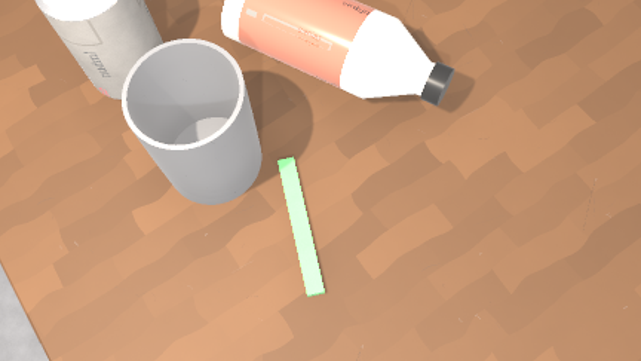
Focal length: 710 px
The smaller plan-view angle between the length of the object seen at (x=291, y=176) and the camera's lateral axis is 77°.
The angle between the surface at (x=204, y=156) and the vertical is 1°.
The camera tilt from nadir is 20°.
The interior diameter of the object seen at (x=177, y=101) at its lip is 7.2 cm.
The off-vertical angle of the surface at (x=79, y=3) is 89°.
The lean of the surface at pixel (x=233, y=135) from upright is 0°.
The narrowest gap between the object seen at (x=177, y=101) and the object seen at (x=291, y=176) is 1.3 cm.
